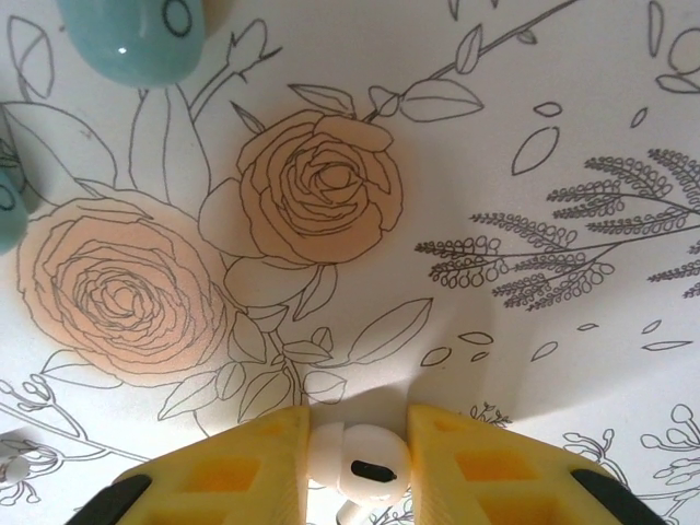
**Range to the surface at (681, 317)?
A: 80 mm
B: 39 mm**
A

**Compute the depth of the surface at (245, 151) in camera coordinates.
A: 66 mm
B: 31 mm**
A

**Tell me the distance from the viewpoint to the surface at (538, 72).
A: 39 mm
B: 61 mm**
B

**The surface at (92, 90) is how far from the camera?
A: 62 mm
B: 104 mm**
A

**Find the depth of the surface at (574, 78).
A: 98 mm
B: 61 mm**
B

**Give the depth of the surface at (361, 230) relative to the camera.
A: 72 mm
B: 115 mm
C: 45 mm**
A

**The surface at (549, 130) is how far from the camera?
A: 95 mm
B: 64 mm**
B

